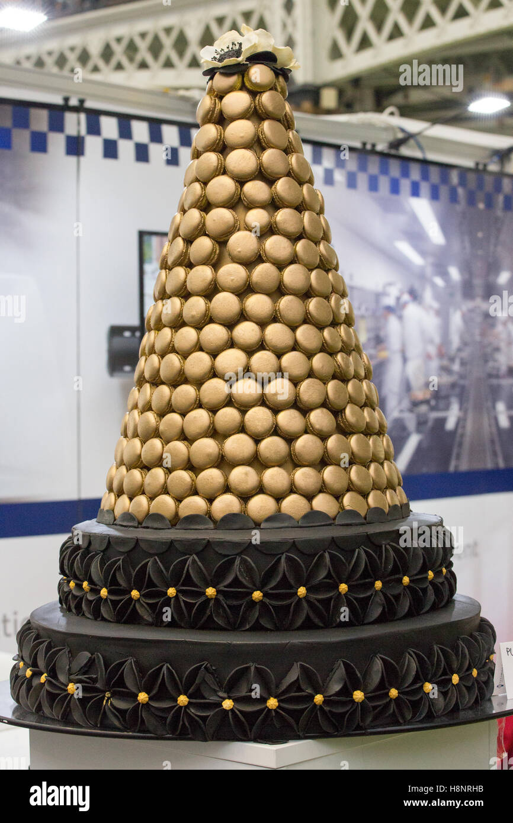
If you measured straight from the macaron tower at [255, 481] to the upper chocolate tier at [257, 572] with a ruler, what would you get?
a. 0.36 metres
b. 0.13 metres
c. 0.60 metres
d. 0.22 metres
b.
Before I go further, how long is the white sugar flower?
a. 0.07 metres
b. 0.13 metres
b.
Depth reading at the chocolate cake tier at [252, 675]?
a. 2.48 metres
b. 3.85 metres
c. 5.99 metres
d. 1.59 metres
d.
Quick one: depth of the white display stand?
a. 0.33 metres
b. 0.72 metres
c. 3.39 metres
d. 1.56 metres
d.
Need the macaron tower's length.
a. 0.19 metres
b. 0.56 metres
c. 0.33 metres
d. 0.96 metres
d.
